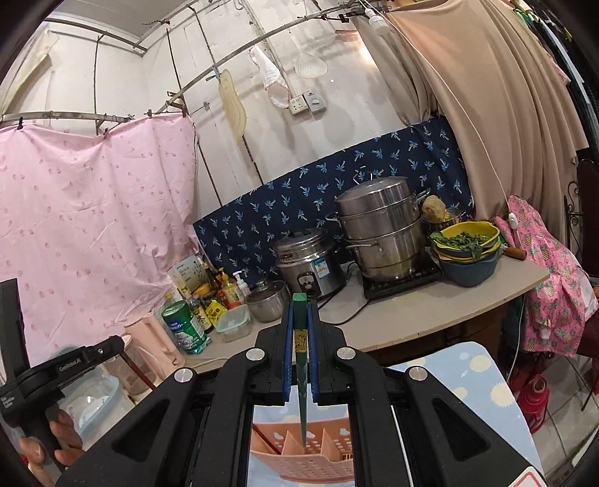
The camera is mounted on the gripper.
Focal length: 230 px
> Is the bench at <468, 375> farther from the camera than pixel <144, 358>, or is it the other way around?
pixel <144, 358>
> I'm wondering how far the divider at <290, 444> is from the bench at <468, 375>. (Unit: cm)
38.2
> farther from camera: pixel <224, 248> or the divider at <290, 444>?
pixel <224, 248>
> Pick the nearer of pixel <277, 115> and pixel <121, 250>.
pixel <121, 250>
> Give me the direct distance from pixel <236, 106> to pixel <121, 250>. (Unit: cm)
78.2
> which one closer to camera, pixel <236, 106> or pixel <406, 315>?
pixel <406, 315>
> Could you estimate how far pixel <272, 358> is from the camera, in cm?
7.7
